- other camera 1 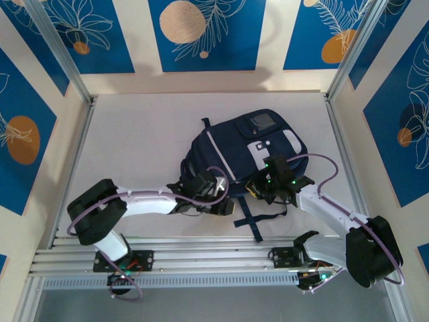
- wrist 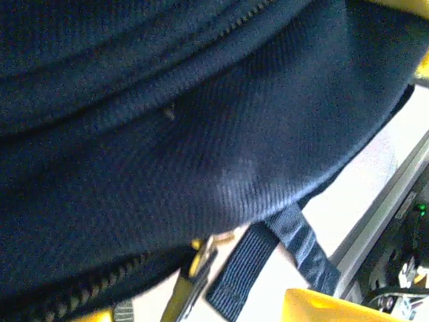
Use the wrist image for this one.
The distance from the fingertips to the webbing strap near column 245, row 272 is 7.6 centimetres.
